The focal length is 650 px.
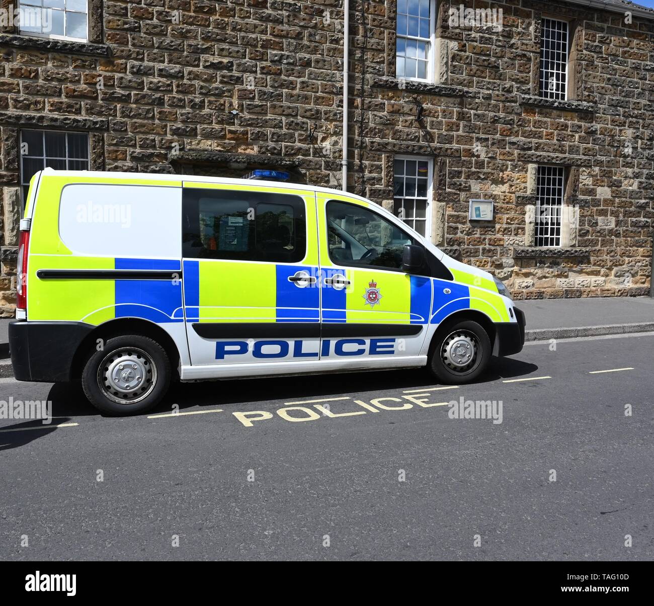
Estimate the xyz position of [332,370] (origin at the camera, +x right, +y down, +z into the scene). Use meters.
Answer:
(0.05, 0.68, 6.55)

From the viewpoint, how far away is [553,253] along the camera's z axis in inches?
588

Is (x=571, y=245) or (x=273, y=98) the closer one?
(x=273, y=98)

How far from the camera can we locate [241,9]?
462 inches

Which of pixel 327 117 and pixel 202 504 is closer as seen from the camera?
pixel 202 504

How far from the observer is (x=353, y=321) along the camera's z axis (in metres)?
6.52

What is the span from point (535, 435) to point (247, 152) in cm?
830

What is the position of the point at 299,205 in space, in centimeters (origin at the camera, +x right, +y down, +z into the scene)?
(-27, -95, 637)

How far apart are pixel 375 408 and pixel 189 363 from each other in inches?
70.4

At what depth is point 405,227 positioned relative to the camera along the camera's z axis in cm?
681

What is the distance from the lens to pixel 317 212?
21.1ft

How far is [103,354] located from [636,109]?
1472cm

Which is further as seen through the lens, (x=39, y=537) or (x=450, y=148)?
(x=450, y=148)

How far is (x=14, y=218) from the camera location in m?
10.5

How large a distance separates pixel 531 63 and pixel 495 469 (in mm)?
12435

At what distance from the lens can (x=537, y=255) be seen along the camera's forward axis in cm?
1480

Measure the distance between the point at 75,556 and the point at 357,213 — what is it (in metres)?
4.32

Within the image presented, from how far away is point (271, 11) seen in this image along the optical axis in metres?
12.0

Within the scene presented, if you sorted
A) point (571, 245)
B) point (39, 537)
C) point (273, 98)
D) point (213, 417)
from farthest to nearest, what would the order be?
1. point (571, 245)
2. point (273, 98)
3. point (213, 417)
4. point (39, 537)

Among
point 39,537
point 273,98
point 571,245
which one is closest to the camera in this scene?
point 39,537

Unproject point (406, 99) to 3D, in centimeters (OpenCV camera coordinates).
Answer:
(162, -414, 1332)

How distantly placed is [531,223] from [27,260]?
11.8 m

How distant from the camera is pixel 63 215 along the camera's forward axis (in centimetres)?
562
